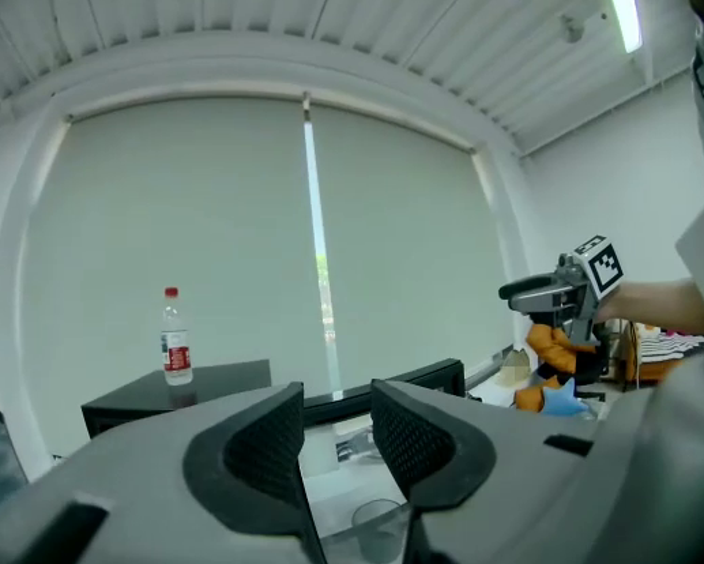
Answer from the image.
In this photo, does the bottle at 174,338 lie less than 70cm from the point the shot was taken from? yes
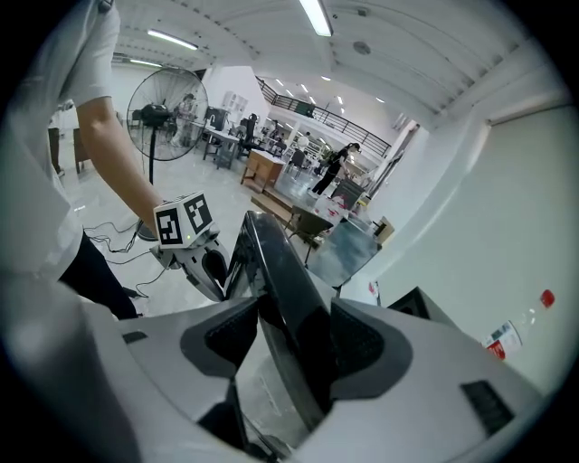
In this photo, does the thick dark door at 281,272 lie less than 6cm from the point the shot was taken from? no
